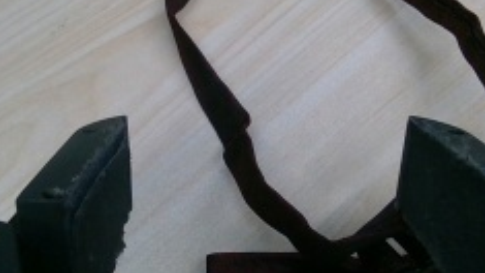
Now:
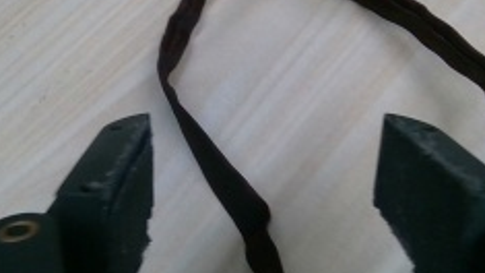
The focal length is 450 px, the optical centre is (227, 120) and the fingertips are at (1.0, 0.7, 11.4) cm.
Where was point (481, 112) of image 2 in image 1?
[454, 60]
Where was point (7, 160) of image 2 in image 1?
[22, 71]
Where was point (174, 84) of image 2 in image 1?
[180, 20]
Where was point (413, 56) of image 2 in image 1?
[396, 15]
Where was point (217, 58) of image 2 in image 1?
[220, 5]
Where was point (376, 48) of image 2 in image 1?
[362, 7]
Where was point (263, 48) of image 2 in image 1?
out of view
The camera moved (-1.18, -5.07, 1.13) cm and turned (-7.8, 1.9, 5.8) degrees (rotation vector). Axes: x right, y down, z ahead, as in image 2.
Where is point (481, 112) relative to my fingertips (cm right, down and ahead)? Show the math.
Same point in image 1: (454, 60)
Lens distortion: small
Corrected for the turn = (454, 60) rotated by (7.8, -1.9, -5.8) degrees = (432, -25)
Parallax in y = -25 − 112 = -137 px
Pixels from centre = -25 − 120 = -145 px
Depth = (focal length × move down − pixels from centre × move ahead) ÷ parallax = (450 × (-5.07) − (-145) × 1.13) ÷ (-137) = (-2281.5 − (-163.85)) ÷ (-137) = -2117.65 ÷ (-137) = 15.5 cm
Right of the camera ≈ 8.9 cm
Down from the camera ≈ -0.3 cm
Offset = (right, down, depth) − fingertips = (8.9, -0.3, 15.5) − (1.0, 0.7, 11.4) = (7.9, -1.0, 4.1) cm
Is that point where the fingertips would close? no
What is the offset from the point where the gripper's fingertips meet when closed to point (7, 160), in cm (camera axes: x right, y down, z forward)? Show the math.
Same point in image 1: (22, 71)
Lens distortion: small
Corrected for the turn = (22, 71) rotated by (7.8, -1.9, -5.8) degrees = (-8, 29)
Parallax in y = 29 − 160 = -131 px
Pixels from centre = 29 − 120 = -91 px
Depth = (focal length × move down − pixels from centre × move ahead) ÷ parallax = (450 × (-5.07) − (-91) × 1.13) ÷ (-131) = (-2281.5 − (-102.83)) ÷ (-131) = -2178.67 ÷ (-131) = 16.6 cm
Right of the camera = (x − centre x) × depth ÷ focal length = (7 − 227) × 16.6 ÷ 450 = -8.1 cm
Down from the camera = (y − centre y) × depth ÷ focal length = (160 − 120) × 16.6 ÷ 450 = 1.5 cm
Offset = (right, down, depth) − fingertips = (-8.1, 1.5, 16.6) − (1.0, 0.7, 11.4) = (-9.1, 0.8, 5.2) cm
Is that point where the fingertips would close? no
